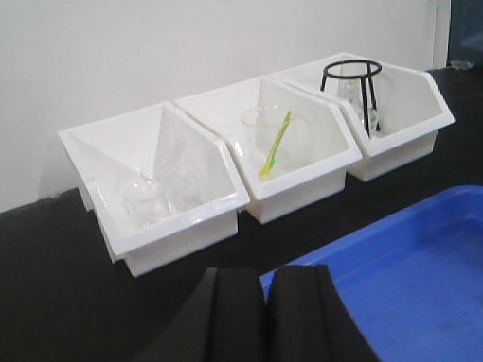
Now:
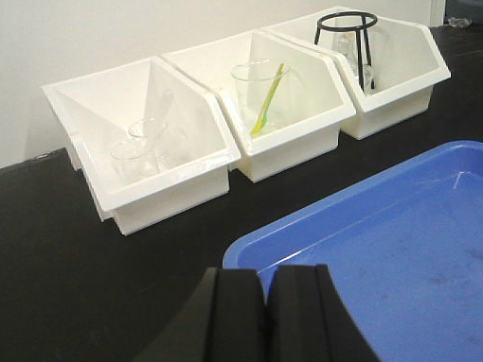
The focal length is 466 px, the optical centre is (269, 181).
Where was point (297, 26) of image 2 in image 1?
[304, 73]
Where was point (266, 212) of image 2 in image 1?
[274, 255]
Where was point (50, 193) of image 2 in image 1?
[63, 234]
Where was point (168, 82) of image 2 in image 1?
[179, 127]
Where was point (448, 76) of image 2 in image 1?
[452, 121]
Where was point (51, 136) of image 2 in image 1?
[64, 177]
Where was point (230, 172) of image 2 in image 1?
[239, 214]
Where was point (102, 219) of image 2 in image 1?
[113, 261]
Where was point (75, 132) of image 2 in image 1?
[90, 178]
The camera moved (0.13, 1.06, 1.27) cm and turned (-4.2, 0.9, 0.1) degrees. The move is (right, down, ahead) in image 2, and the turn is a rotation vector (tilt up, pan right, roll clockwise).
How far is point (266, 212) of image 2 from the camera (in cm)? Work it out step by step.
Same point in image 1: (274, 255)
Lens distortion: small
With the camera's turn undone = (274, 255) rotated by (4.2, -0.9, -0.1) degrees = (267, 220)
Shift in y = 220 − 212 = 8 px, too small to triangulate
Depth by eye ≈ 51.7 cm
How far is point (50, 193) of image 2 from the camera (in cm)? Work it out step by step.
Same point in image 1: (63, 234)
Lens distortion: small
With the camera's turn undone = (63, 234) rotated by (4.2, -0.9, -0.1) degrees = (55, 200)
Shift in y = 200 − 193 = 7 px, too small to triangulate
Depth by eye ≈ 59.4 cm
